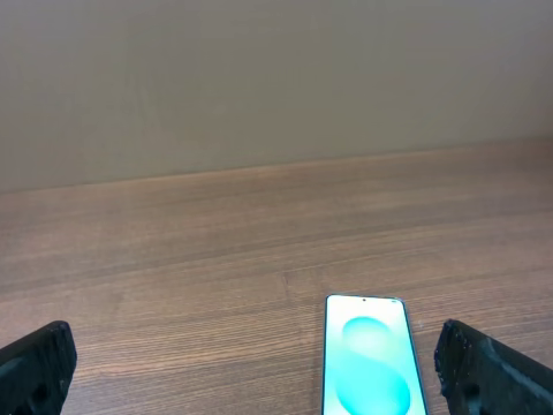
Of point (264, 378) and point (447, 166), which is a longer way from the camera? Point (447, 166), by depth.
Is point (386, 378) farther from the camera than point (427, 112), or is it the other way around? Point (427, 112) is more distant.
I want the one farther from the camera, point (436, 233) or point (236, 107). Point (236, 107).
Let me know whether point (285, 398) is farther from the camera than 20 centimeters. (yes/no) Yes
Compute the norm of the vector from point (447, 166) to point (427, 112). About 10.6 centimeters.
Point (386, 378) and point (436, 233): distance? About 22.9 centimeters apart.
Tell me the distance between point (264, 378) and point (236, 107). They're about 42.5 centimeters apart.
